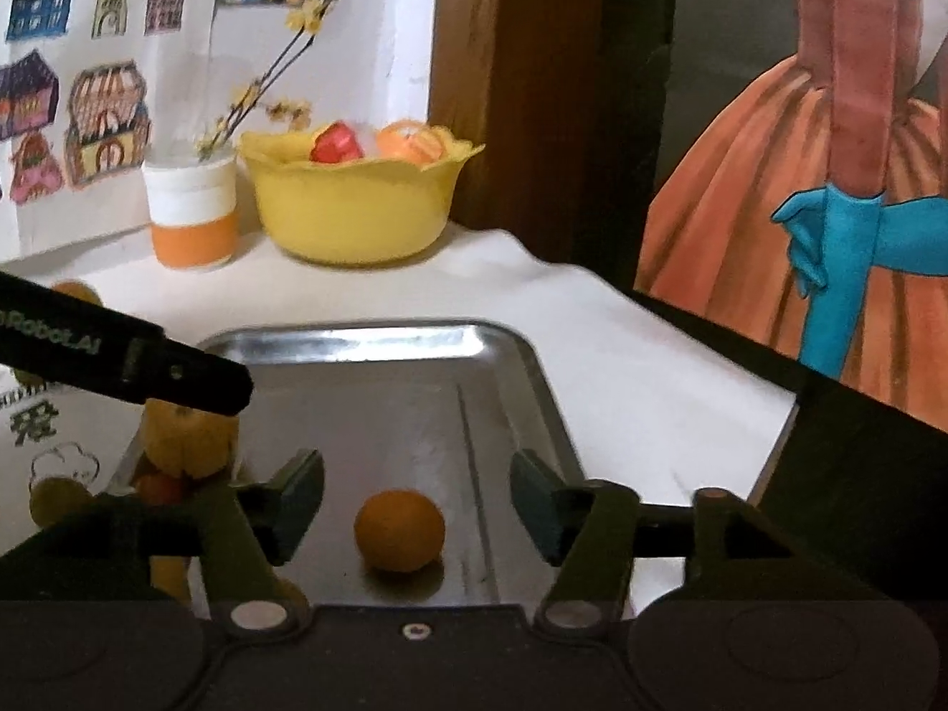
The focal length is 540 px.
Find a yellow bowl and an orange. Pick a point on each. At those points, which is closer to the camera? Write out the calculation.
Yellow bowl: at (373, 211), depth ~ 40.3 cm
Orange: at (401, 528), depth ~ 17.9 cm
Comparison: 17.9 < 40.3
Closer: orange
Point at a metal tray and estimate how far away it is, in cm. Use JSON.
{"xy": [429, 408], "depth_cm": 27.8}
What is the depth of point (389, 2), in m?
0.521
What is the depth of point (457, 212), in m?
0.554
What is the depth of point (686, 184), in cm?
57.6
